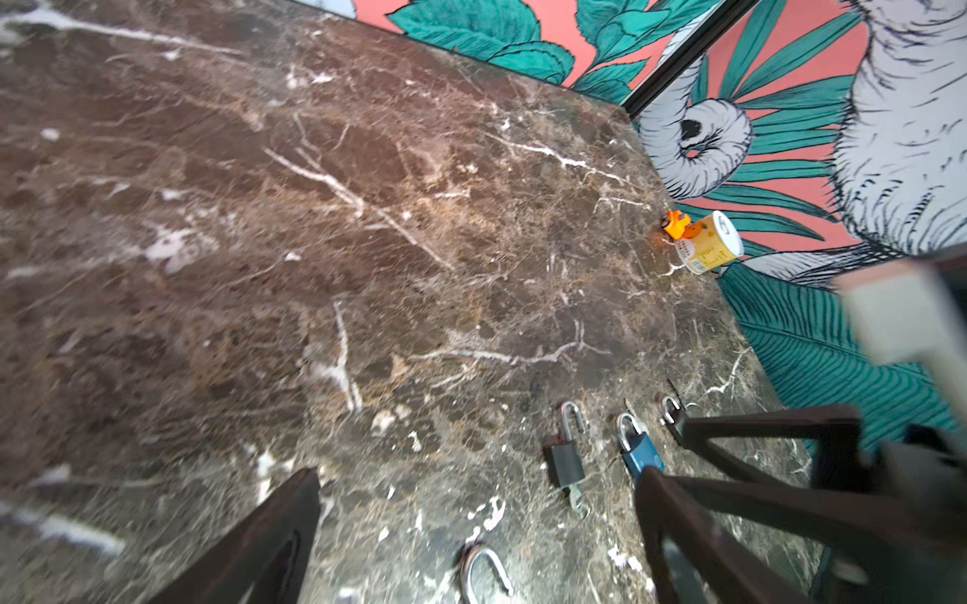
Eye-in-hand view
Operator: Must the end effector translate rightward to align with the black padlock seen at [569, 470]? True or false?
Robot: True.
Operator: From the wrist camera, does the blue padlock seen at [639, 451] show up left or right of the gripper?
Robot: right
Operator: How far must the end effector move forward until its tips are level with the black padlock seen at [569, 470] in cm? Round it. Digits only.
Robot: 12
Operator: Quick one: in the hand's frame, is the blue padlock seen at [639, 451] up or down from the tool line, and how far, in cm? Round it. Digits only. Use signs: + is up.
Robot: -18
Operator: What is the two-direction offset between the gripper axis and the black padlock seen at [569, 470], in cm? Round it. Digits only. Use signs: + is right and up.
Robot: 8, -15
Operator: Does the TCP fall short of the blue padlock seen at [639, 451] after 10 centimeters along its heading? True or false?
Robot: True.
